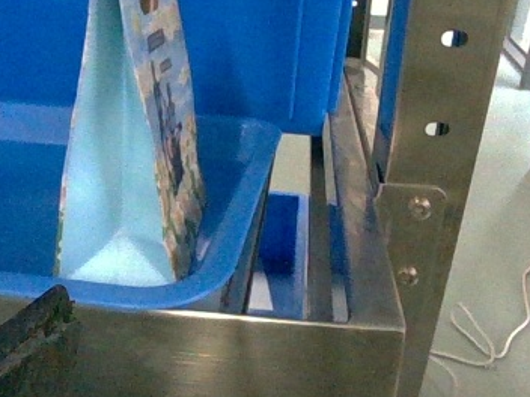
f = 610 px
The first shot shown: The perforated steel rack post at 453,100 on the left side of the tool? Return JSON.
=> {"result": false}
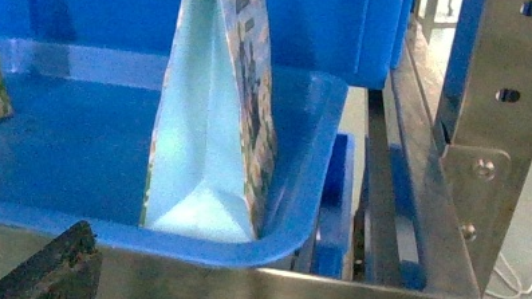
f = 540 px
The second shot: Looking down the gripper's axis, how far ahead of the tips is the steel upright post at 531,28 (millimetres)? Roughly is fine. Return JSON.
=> {"result_mm": 183}
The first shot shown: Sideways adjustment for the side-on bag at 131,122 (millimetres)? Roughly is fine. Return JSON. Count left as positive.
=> {"left_mm": 72}
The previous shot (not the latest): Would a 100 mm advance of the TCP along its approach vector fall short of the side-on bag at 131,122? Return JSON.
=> {"result": true}
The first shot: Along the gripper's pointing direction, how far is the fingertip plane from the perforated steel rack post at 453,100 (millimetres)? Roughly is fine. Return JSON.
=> {"result_mm": 210}
